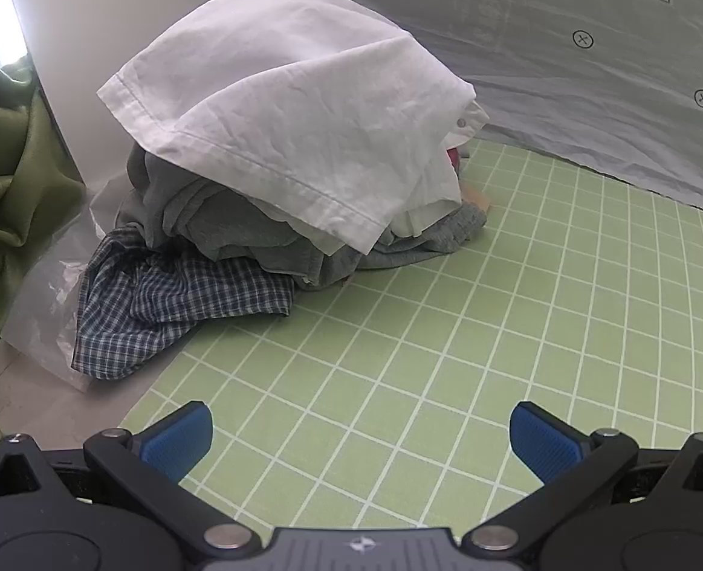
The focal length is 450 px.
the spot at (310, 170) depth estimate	0.332m
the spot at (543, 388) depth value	0.334m
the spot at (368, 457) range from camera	0.303m
